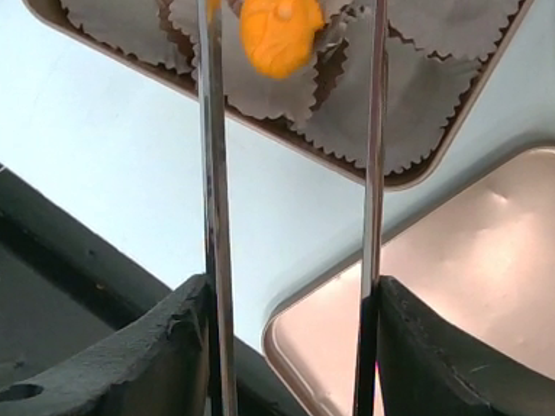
Prompt: Would you say the tin lid at (509, 277) is behind the orange fish-shaped cookie at (280, 3), depth-wise, from the camera's view? Write 1 for yes and 0 for no.
Response: 1

Prompt: Which of these is closer to the viewer: the paper cup at (264, 87) or point (331, 310)?
Response: The paper cup at (264, 87).

Prompt: Using depth, how far is the orange fish-shaped cookie at (280, 3) from the paper cup at (264, 87) in m?
Response: 0.035 m.

Prompt: How far into the scene is point (64, 341), counting from the camera in m?
Response: 0.335 m.

Prompt: Is distance camera to point (365, 167) smaller than 0.2 m? Write 1 for yes and 0 for no.
Response: 0

